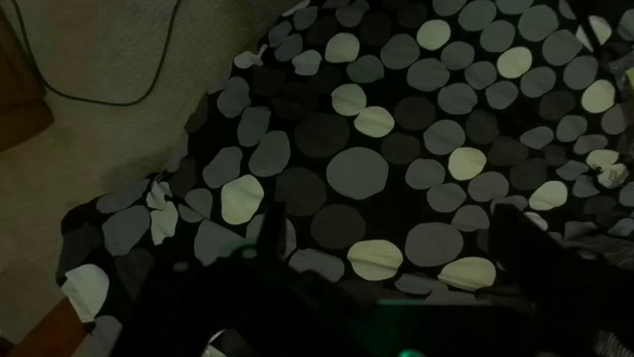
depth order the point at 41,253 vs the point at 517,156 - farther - the point at 41,253
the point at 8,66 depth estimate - 49.0 in
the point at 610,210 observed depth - 23.1 in
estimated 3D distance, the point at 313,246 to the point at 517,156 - 12.7 in
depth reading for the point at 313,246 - 22.8 in
